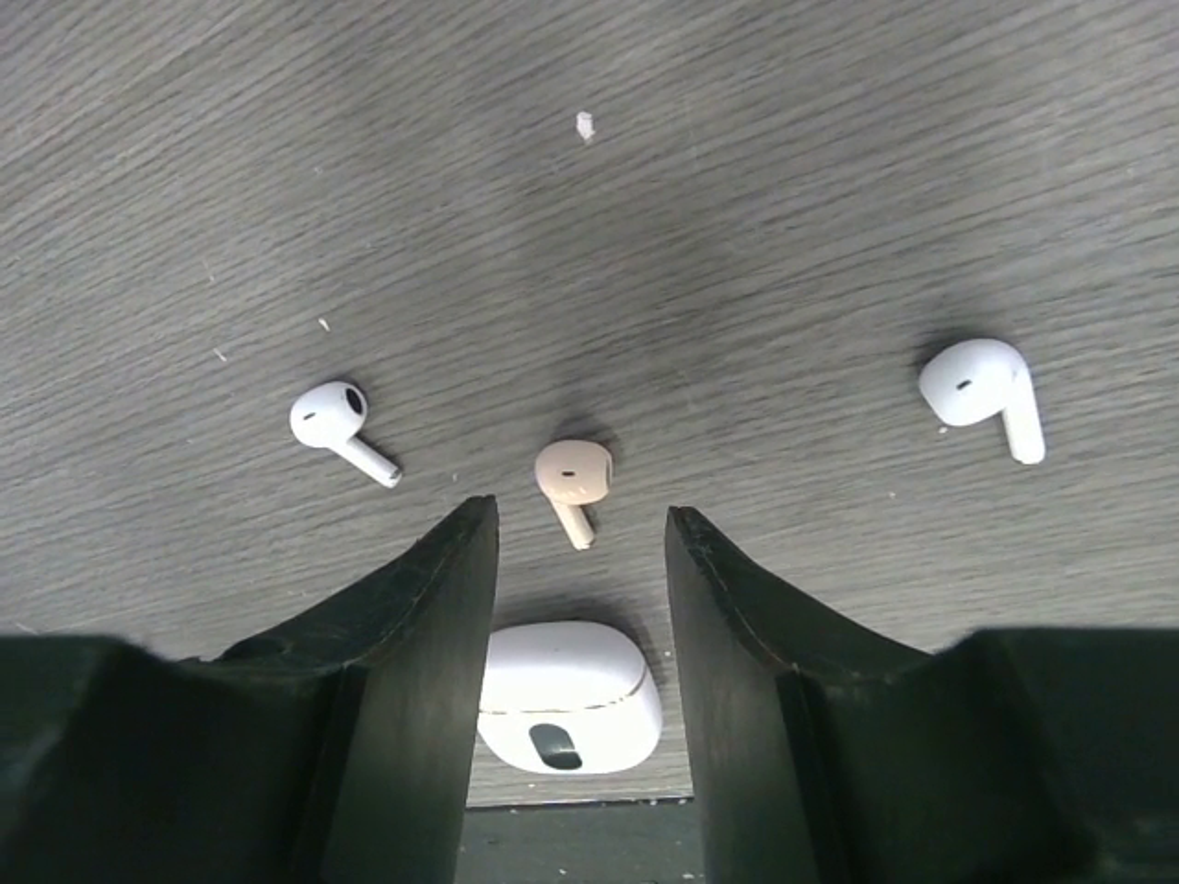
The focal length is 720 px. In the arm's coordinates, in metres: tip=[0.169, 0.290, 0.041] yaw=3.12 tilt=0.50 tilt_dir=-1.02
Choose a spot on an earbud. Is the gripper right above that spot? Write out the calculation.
Earbud: pixel (977, 382)
Where the gripper would land: (603, 484)
Offset right in the image ≈ 0.071 m
Offset up in the image ≈ 0.035 m
Image right, in the arm's axes = (cos(yaw), sin(yaw)) = (cos(3.12), sin(3.12)) = (-1.000, 0.022)
Image up, in the arm's axes = (-sin(yaw), cos(yaw)) = (-0.022, -1.000)
Move = offset right × image right + offset up × image up = 0.071 × (-1.000, 0.022) + 0.035 × (-0.022, -1.000) = (-0.072, -0.033) m
Target = tip + move = (0.169, 0.290) + (-0.072, -0.033) = (0.097, 0.257) m
Length of the move = √((-0.072)² + (-0.033)²) = 0.079 m
Lined up (within 0.02 m)? 0.079 ≥ 0.02, so no
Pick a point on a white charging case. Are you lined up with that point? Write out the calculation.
White charging case: pixel (571, 698)
Where the gripper would land: (603, 484)
Offset right in the image ≈ -0.003 m
Offset up in the image ≈ -0.056 m
Image right, in the arm's axes = (cos(yaw), sin(yaw)) = (cos(3.12), sin(3.12)) = (-1.000, 0.022)
Image up, in the arm's axes = (-sin(yaw), cos(yaw)) = (-0.022, -1.000)
Move = offset right × image right + offset up × image up = -0.003 × (-1.000, 0.022) + (-0.056) × (-0.022, -1.000) = (0.004, 0.056) m
Target = tip + move = (0.169, 0.290) + (0.004, 0.056) = (0.173, 0.346) m
Length of the move = √(0.004² + 0.056²) = 0.056 m
Lined up (within 0.02 m)? 0.056 ≥ 0.02, so no
